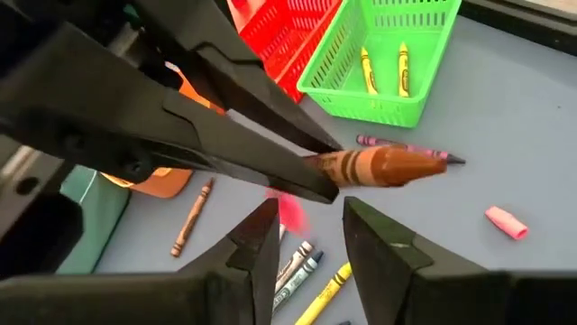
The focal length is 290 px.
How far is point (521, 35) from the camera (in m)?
0.262
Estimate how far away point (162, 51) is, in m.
0.098
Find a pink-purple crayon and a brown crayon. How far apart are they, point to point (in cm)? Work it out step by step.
Pink-purple crayon: at (365, 140), depth ≈ 27.3 cm
Brown crayon: at (201, 199), depth ≈ 32.7 cm
Offset in the image plane ≈ 18.0 cm
Depth offset = 32.7 - 27.3 = 5.4 cm
Total distance = √(offset in the image plane² + depth offset²) = √(18.0² + 5.4²) = 18.8 cm
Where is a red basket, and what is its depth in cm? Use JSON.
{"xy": [283, 31], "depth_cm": 40.0}
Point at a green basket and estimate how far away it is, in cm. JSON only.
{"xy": [375, 23], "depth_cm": 33.5}
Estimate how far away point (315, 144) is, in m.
0.084
